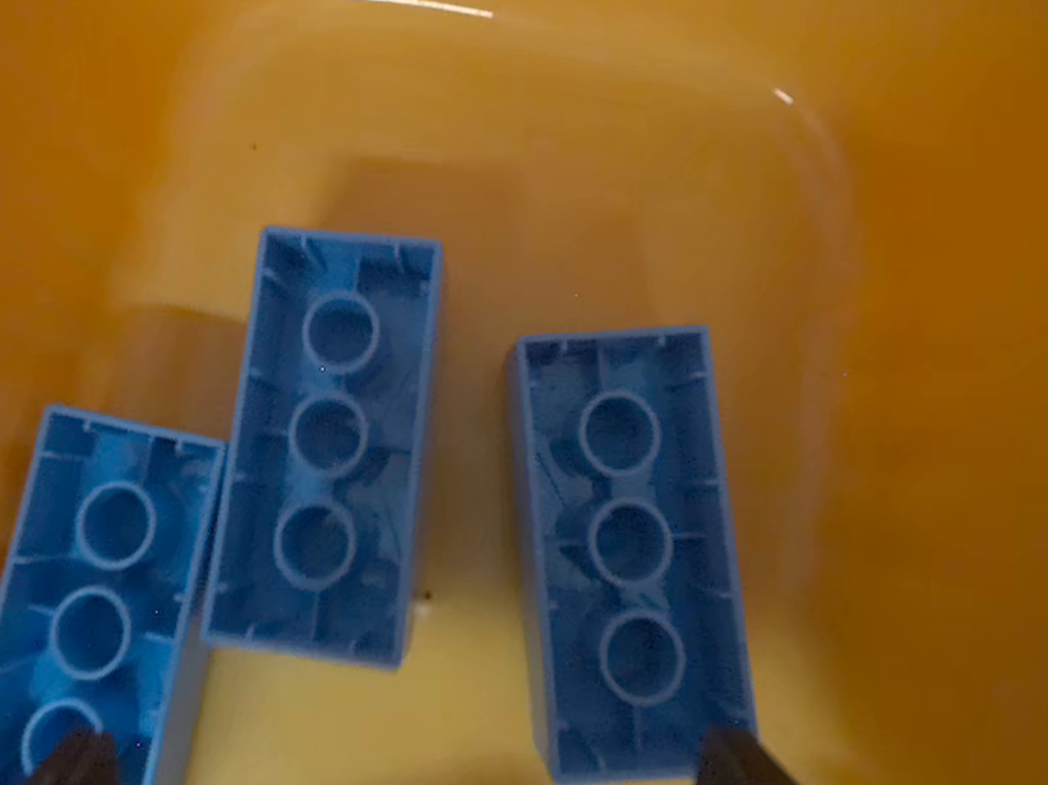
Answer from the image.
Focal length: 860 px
- Can you tell whether the blue brick located at (615, 428) is broader than 5 cm?
- Nope
- Tell me how far into the scene the blue brick located at (615, 428) sits, measured from the camera.
- 14.3 cm
